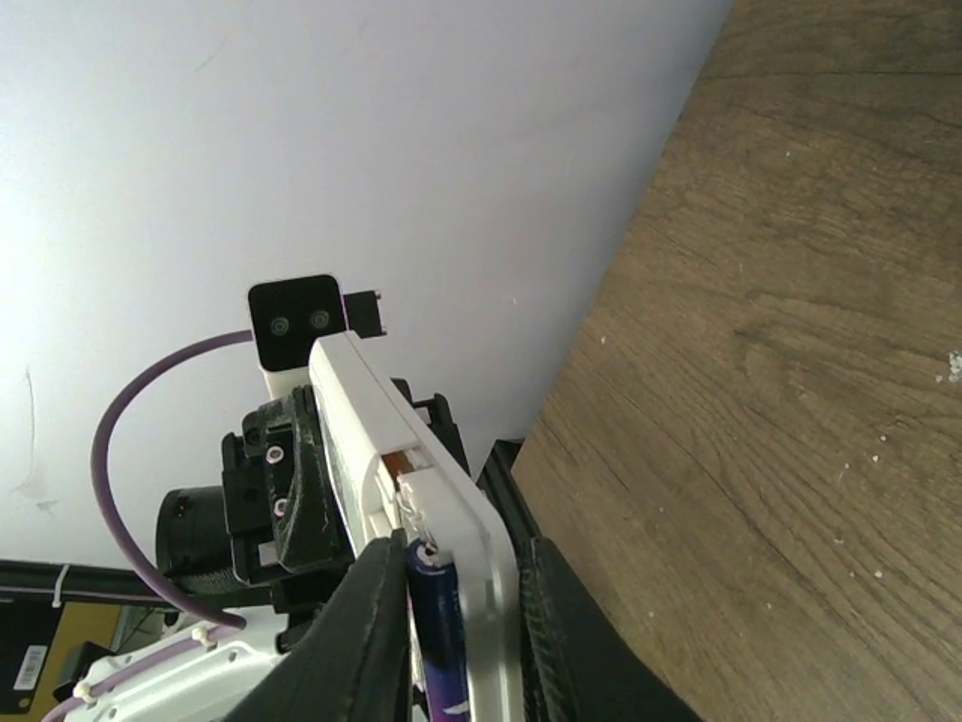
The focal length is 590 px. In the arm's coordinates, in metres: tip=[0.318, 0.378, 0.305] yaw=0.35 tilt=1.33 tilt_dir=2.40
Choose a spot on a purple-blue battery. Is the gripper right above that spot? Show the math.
Purple-blue battery: pixel (432, 578)
Where the gripper would land: right of the picture
Gap right in the picture ~ 0.007 m (as if seen from straight overhead; perspective puts the point's pixel left of the landing spot)
Gap up in the picture ~ -0.005 m
Picture right, in the arm's axes = (cos(yaw), sin(yaw)) = (cos(0.35), sin(0.35)) = (0.939, 0.343)
Picture up, in the arm's axes = (-sin(yaw), cos(yaw)) = (-0.343, 0.939)
Move = gap right * picture right + gap up * picture up = 0.007 * (0.939, 0.343) + (-0.005) * (-0.343, 0.939) = (0.008, -0.002) m
Target = tip + move = (0.318, 0.378) + (0.008, -0.002) = (0.326, 0.376) m
Length of the move = sqrt(0.008**2 + (-0.002)**2) = 0.008 m
Lined up (within 0.02 m)? 0.008 < 0.02, so yes
